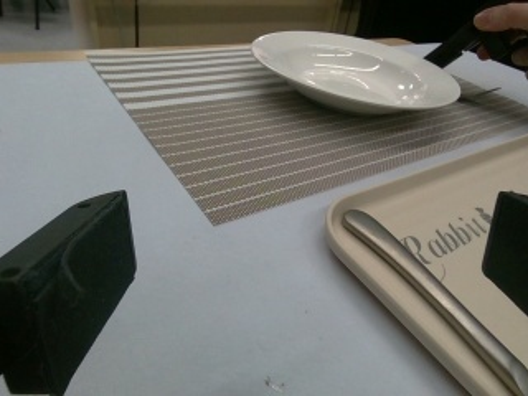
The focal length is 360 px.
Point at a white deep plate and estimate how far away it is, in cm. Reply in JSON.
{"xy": [363, 78], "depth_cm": 41.9}
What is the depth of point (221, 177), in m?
0.237
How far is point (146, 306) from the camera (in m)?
0.156
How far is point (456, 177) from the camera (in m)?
0.276
